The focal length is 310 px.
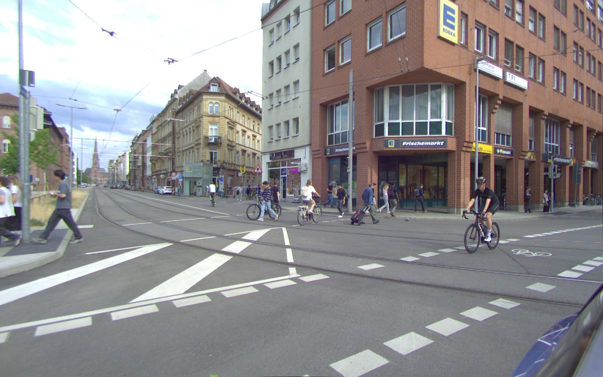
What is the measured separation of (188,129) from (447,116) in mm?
46440

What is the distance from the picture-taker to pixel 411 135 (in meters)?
18.0

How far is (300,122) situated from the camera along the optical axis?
25096mm

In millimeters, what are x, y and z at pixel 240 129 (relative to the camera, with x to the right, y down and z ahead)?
(-10155, -9466, 55380)

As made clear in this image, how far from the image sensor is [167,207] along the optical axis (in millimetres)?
20387

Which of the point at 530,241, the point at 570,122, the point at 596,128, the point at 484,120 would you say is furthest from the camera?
the point at 596,128

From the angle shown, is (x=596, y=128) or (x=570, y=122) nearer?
(x=570, y=122)

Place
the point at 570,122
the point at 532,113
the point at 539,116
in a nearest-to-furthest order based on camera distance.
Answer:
the point at 532,113
the point at 539,116
the point at 570,122

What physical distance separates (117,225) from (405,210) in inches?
602

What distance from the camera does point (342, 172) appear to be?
25.2 metres

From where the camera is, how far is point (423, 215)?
16486mm

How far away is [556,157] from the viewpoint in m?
25.3

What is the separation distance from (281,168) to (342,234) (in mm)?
18652

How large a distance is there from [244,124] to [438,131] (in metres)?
43.6

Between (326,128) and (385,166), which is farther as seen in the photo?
(385,166)

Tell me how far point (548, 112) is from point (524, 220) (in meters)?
13.3

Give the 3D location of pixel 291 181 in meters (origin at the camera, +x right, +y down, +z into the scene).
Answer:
(-0.55, -0.29, 30.53)

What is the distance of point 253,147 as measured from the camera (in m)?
61.8

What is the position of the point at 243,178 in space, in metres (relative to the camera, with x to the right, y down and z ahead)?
(-9.99, -1.13, 57.78)

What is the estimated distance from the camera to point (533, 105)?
23.2m

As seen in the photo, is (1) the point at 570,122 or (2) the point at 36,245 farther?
(1) the point at 570,122

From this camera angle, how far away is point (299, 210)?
1222 cm

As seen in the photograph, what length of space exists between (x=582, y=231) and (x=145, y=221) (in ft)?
53.7
